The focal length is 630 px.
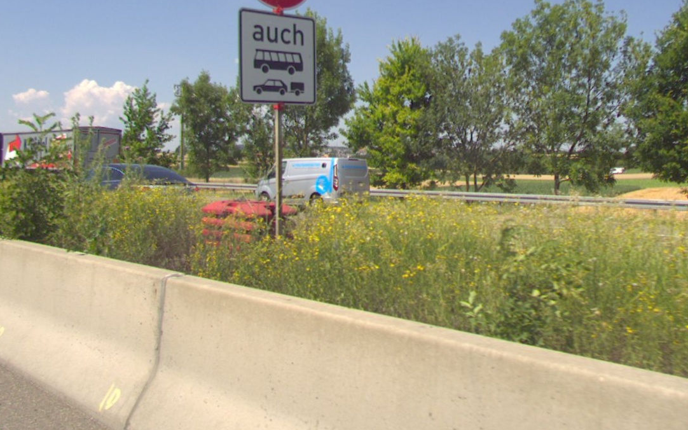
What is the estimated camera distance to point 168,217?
6.37 m

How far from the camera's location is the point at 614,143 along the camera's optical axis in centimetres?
2283

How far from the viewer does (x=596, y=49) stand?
22893mm

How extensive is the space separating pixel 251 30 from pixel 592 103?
22325mm

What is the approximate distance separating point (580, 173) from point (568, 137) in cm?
166

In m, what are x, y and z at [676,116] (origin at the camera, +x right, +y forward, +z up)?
(11.76, 21.44, 3.34)

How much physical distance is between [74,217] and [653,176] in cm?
2094

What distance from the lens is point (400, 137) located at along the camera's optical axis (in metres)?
30.7

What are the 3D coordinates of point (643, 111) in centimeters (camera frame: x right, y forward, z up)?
(1151, 2335, 382)

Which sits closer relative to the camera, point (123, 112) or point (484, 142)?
point (484, 142)

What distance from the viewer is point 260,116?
40.8 metres

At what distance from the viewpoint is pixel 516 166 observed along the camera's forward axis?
1178 inches

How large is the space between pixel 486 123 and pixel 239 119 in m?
17.5

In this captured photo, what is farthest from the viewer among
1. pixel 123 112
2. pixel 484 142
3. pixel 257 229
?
pixel 123 112

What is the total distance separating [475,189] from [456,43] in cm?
684

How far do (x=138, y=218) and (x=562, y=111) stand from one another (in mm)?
21075

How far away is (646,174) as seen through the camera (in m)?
23.1

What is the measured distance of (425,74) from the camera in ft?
96.6

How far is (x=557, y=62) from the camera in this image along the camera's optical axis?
24.4 meters

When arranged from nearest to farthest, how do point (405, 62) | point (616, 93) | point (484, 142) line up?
point (616, 93), point (484, 142), point (405, 62)

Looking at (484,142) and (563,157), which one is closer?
(563,157)

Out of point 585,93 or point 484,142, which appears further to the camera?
point 484,142

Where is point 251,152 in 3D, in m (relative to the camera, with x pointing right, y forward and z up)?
(-5.61, 39.20, 3.75)
